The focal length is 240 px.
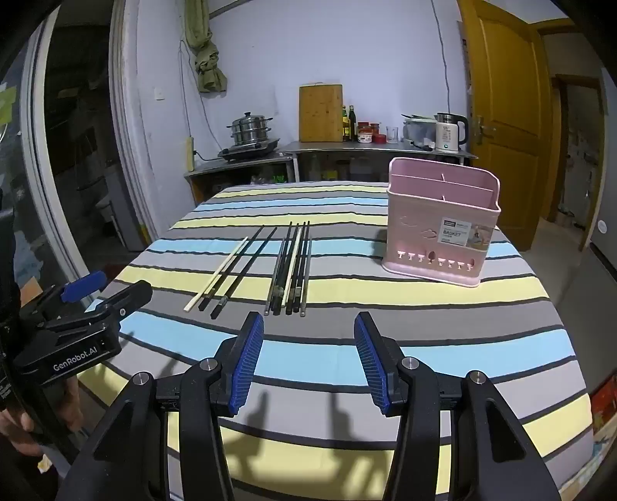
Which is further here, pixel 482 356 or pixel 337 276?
pixel 337 276

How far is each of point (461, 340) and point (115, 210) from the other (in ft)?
7.972

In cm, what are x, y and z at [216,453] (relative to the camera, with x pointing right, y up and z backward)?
(-2.2, -4.8, -4.1)

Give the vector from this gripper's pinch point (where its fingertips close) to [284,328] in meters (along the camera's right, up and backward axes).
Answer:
(-0.026, -0.039, -0.119)

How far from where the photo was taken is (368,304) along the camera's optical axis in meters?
0.263

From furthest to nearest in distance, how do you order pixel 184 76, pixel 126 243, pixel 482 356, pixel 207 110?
pixel 126 243
pixel 207 110
pixel 184 76
pixel 482 356

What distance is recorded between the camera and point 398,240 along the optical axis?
0.942 ft

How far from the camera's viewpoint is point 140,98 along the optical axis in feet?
2.790

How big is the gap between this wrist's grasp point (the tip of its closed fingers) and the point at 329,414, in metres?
0.097

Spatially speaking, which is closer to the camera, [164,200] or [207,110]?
[164,200]

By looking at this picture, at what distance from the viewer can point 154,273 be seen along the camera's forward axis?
0.363 meters

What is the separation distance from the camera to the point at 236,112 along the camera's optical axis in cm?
154.0

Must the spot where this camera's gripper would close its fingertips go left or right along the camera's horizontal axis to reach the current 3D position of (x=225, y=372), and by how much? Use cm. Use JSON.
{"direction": "left", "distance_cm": 2.9}

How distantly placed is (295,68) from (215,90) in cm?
63.5

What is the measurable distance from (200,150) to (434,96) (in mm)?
1749

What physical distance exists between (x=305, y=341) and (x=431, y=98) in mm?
1834

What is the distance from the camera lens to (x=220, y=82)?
1.360 metres

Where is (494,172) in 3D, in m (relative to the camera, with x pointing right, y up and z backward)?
(1.239, 0.567, -1.128)

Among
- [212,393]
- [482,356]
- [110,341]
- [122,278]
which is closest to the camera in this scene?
[212,393]

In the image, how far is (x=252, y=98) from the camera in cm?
147.0

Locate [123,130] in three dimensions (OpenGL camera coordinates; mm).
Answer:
(-1055, 736, -907)

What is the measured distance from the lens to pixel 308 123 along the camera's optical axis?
58.95 inches

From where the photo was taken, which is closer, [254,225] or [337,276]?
[337,276]

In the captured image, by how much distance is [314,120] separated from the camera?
146.9 cm

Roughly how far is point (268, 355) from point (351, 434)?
112 mm

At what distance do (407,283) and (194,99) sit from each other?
1.811 metres

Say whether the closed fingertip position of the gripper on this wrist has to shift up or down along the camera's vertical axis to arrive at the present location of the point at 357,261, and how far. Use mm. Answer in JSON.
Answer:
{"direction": "up", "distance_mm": 32}
